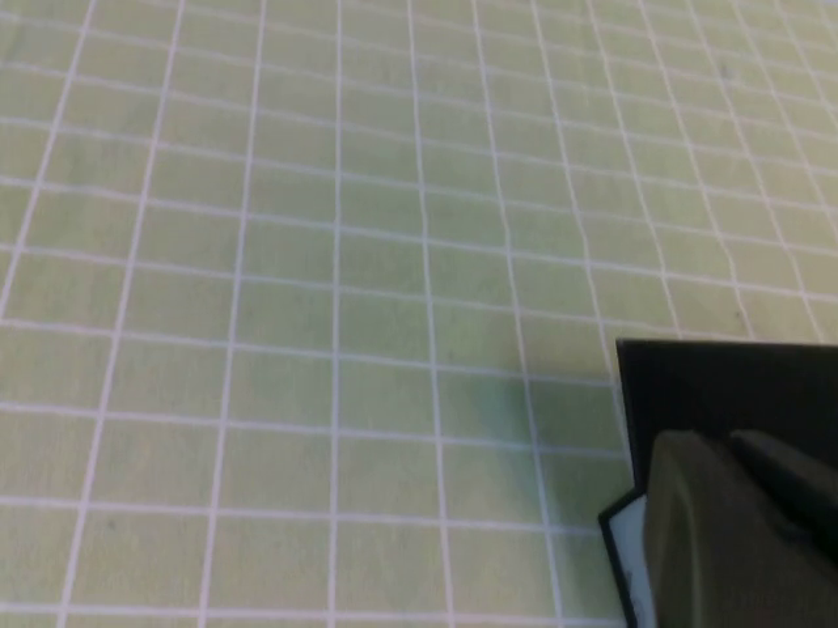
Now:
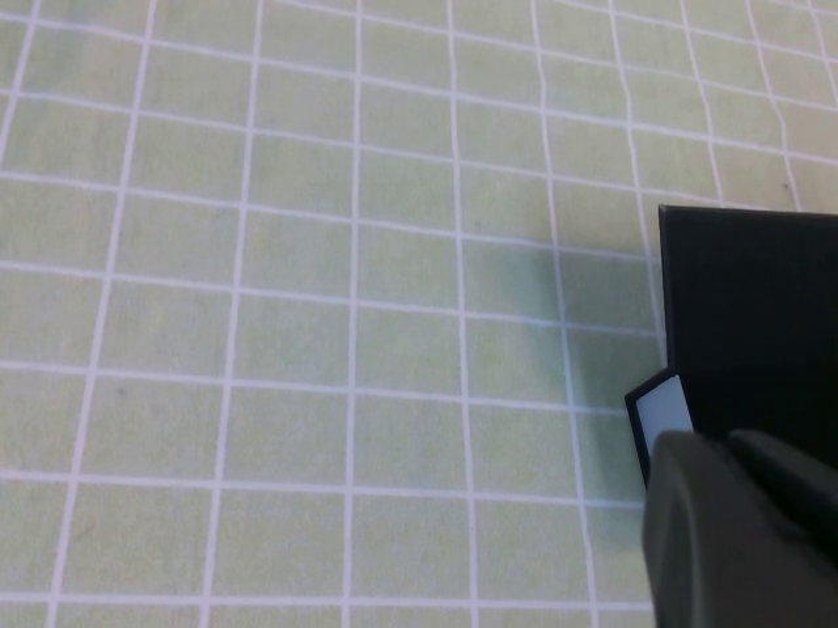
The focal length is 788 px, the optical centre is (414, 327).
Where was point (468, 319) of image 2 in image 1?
[444, 445]
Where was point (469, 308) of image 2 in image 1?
[445, 434]
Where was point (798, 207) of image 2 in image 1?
[750, 334]
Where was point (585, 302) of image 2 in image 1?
[556, 426]
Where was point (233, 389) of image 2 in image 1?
[218, 518]
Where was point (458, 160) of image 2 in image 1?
[431, 298]
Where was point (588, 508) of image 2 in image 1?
[567, 626]
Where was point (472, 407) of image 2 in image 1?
[450, 529]
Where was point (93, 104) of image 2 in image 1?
[95, 257]
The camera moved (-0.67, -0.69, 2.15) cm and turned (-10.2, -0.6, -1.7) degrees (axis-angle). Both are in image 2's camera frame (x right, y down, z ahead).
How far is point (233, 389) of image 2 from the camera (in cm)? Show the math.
Same point in image 1: (218, 518)
Lens distortion: small
Without the rotation = (218, 518) rotated by (10.2, 0.6, 1.7) degrees = (228, 368)
Parallax in y = 368 - 389 = -21 px
Pixels from centre = 368 - 327 = 41 px
Depth = (focal length * move down - pixels from centre * move ahead) / parallax = (788 * (-0.69) - 41 * 2.15) / (-21) = (-543.72 - 88.15) / (-21) = -631.87 / (-21) = 30.1 cm
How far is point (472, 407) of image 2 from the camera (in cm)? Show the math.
Same point in image 1: (450, 529)
Lens distortion: small
Without the rotation = (450, 529) rotated by (10.2, 0.6, 1.7) degrees = (453, 386)
Parallax in y = 386 - 407 = -21 px
Pixels from centre = 386 - 327 = 59 px
Depth = (focal length * move down - pixels from centre * move ahead) / parallax = (788 * (-0.69) - 59 * 2.15) / (-21) = (-543.72 - 126.85) / (-21) = -670.57 / (-21) = 31.9 cm
